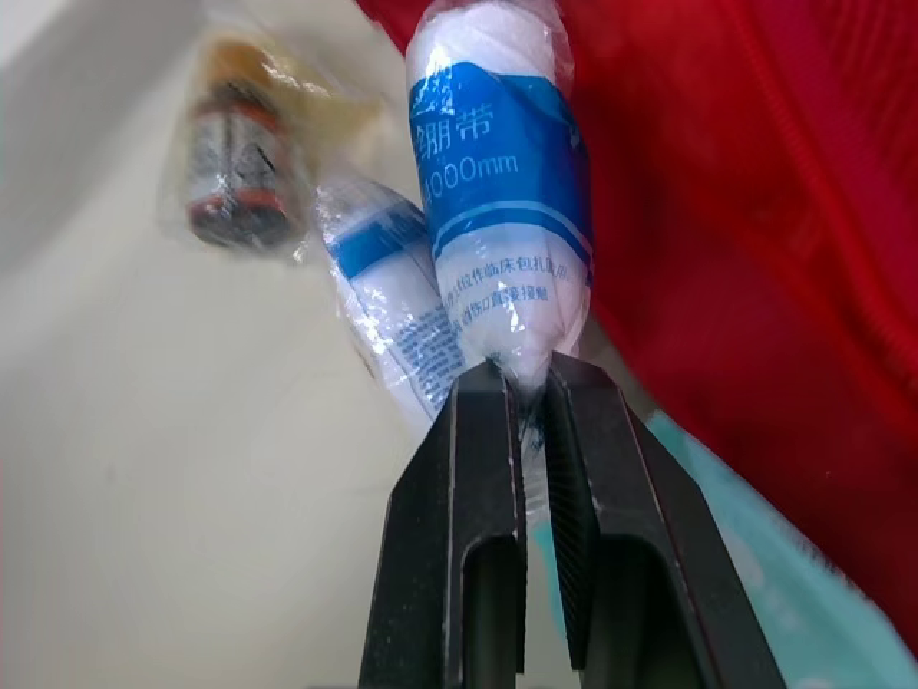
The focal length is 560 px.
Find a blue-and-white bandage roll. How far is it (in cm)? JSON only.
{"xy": [502, 187], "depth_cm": 10.1}
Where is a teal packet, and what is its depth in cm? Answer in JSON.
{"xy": [745, 531], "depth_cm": 10.6}
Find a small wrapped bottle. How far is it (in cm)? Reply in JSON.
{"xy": [235, 142], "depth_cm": 16.3}
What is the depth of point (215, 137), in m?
0.165
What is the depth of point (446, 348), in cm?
11.5
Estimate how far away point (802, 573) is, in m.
0.101
